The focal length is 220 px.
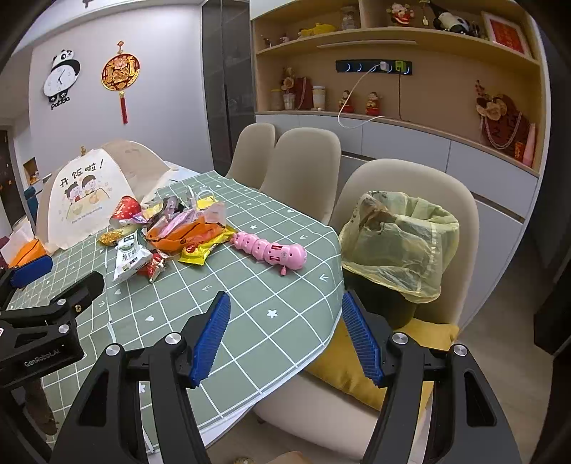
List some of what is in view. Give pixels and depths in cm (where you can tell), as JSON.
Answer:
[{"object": "yellow cushion", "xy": [354, 362]}, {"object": "yellow-green bag", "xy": [399, 243], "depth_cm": 32.7}]

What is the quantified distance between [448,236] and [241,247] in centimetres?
36.3

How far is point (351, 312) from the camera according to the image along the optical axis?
4.03 inches

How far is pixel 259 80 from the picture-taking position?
4.074ft

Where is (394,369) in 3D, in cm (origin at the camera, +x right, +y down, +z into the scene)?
(3.8, 4.5, 6.0)

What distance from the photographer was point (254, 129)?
1343 millimetres

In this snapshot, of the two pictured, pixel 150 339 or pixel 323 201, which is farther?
pixel 323 201

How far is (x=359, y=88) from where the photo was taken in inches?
40.89

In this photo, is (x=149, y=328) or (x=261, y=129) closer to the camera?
(x=149, y=328)

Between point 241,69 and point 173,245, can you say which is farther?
point 241,69

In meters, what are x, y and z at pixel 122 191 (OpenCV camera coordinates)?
(-0.504, -0.148, 0.533)

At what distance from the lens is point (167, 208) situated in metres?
0.46

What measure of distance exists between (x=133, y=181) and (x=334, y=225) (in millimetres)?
794

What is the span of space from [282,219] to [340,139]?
767 mm

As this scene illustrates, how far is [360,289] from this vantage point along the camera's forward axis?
1.417 ft

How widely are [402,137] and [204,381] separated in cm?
101.4

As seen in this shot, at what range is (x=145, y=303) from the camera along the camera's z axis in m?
0.28

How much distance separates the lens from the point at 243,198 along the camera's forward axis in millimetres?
574
